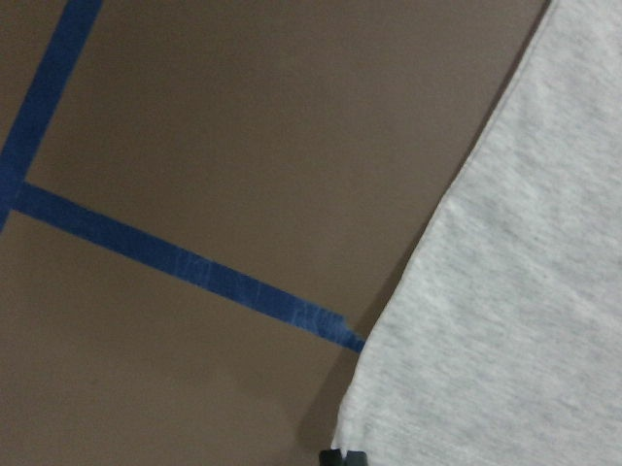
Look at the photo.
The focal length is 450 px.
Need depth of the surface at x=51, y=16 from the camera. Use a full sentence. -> The surface at x=51, y=16 lies at roughly 14.3 cm from the camera.
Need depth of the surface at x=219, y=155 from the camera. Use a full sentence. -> The surface at x=219, y=155 lies at roughly 15.1 cm from the camera.
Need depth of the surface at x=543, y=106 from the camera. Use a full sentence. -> The surface at x=543, y=106 lies at roughly 16.2 cm from the camera.
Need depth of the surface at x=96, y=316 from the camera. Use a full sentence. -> The surface at x=96, y=316 lies at roughly 15.0 cm from the camera.
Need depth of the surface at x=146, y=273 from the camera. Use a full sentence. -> The surface at x=146, y=273 lies at roughly 15.1 cm from the camera.
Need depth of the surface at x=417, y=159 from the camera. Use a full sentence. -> The surface at x=417, y=159 lies at roughly 15.9 cm from the camera.
